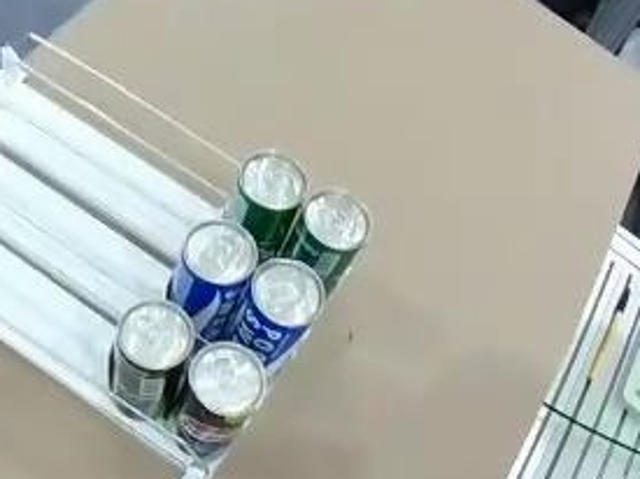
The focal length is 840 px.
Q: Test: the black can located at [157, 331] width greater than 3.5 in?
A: no
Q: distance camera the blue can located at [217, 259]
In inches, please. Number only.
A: 22
